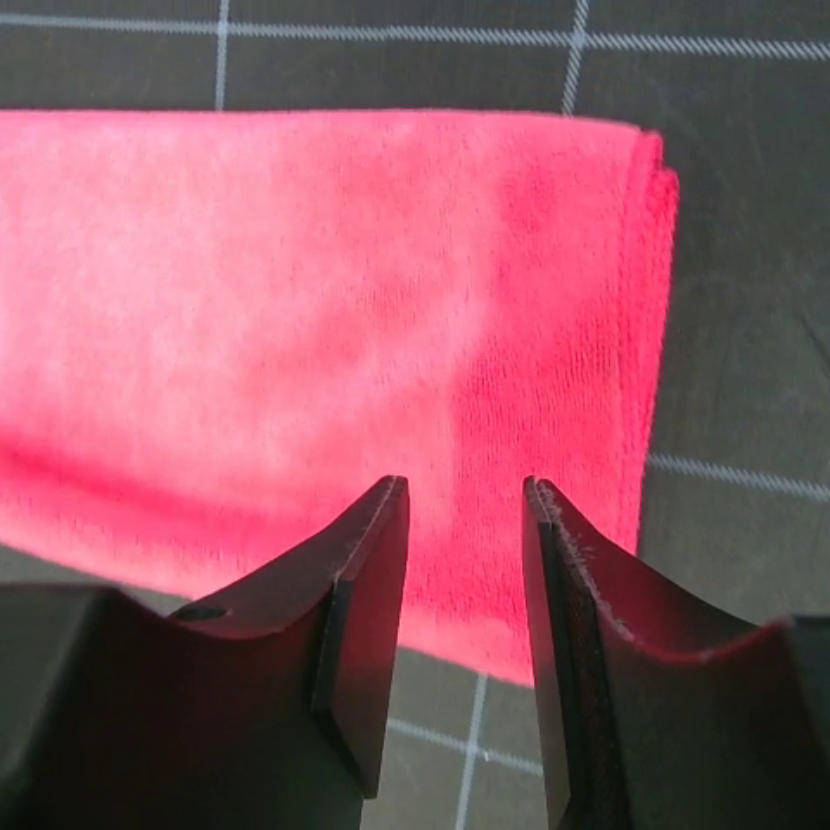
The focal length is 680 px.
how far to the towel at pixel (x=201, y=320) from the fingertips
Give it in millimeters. 108
